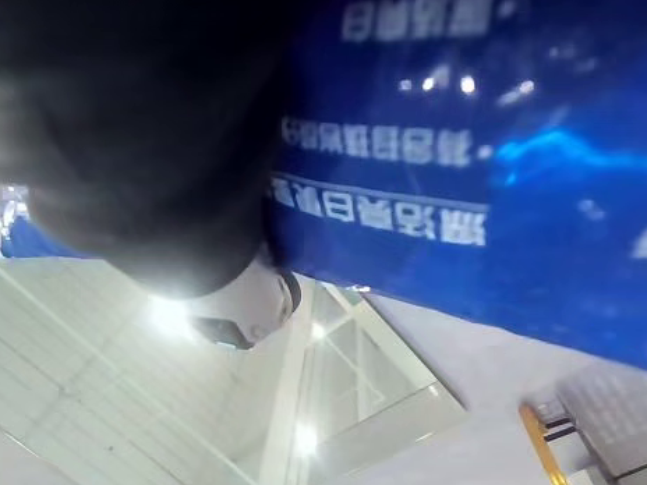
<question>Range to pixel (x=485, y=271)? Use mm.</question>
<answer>65 millimeters.</answer>
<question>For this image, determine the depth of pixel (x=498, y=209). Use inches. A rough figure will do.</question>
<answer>2 inches.</answer>
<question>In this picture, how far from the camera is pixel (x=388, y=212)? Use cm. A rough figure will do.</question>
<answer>7 centimeters.</answer>
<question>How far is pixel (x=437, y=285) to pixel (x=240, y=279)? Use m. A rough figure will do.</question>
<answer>0.04 meters.</answer>
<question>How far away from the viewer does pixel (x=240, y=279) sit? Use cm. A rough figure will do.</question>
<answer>8 centimeters.</answer>
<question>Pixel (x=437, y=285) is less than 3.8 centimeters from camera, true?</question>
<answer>No.</answer>
